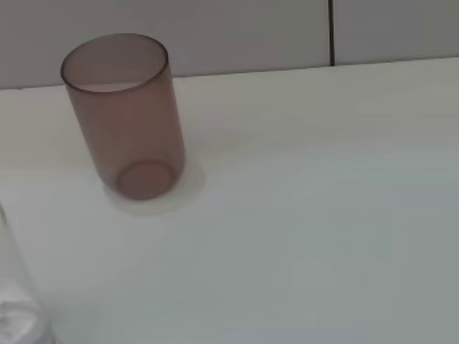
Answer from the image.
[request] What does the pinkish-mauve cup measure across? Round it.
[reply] 0.07 m.
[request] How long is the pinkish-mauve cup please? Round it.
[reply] 0.12 m.
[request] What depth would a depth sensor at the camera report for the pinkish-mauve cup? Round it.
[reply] 0.53 m.
